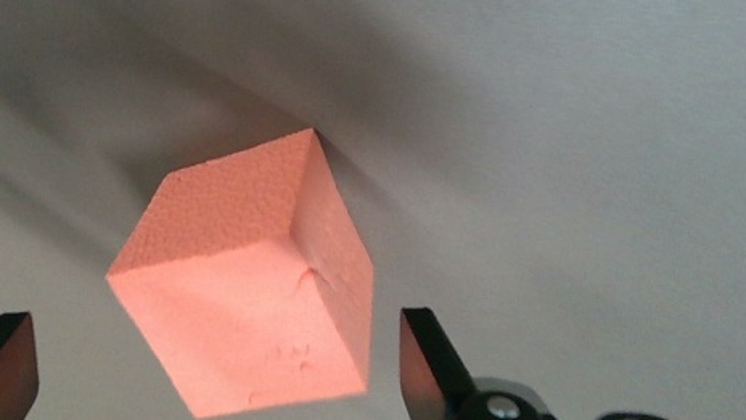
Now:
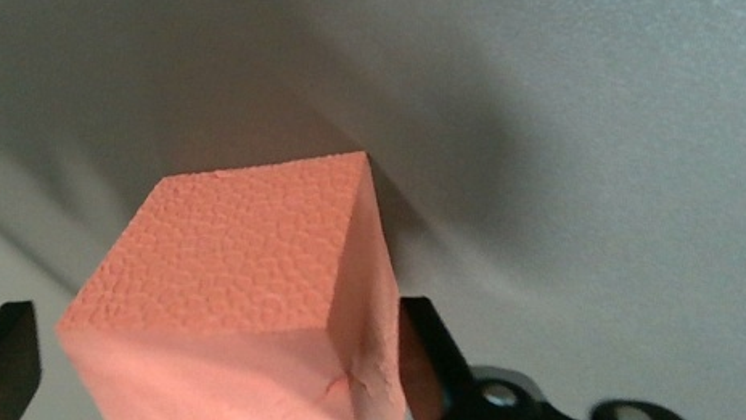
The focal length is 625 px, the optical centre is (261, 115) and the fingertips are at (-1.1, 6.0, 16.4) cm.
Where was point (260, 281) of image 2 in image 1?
[245, 219]
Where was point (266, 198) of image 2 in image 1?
[244, 170]
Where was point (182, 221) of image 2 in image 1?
[186, 196]
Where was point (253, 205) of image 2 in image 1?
[235, 176]
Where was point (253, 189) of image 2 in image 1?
[234, 167]
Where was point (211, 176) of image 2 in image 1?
[203, 165]
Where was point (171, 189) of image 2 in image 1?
[175, 179]
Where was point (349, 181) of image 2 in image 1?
[302, 148]
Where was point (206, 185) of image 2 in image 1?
[200, 172]
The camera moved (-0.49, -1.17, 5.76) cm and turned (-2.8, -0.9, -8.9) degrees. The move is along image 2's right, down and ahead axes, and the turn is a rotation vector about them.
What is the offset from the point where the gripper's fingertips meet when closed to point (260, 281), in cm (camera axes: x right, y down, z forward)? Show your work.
Match in image 1: (245, 219)
Lens distortion: small
Corrected for the turn = (245, 219) rotated by (2.8, 0.9, 8.9) degrees = (241, 185)
Disparity in y = 185 - 281 = -96 px
Pixels from centre = 185 - 115 = 70 px
Depth = (focal length × move down - pixels from centre × move ahead) / disparity = (625 × (-1.17) - 70 × 5.76) / (-96) = (-731.25 - 403.2) / (-96) = -1134.45 / (-96) = 11.8 cm
Right of the camera = (x - centre x) × depth / focal length = (260 - 261) × 11.8 / 625 = 0.0 cm
Down from the camera = (y - centre y) × depth / focal length = (281 - 115) × 11.8 / 625 = 3.1 cm
Offset = (right, down, depth) - fingertips = (0.0, 3.1, 11.8) - (-1.1, 6.0, 16.4) = (1.1, -2.9, -4.6) cm
Would the fingertips close on that exact spot? no
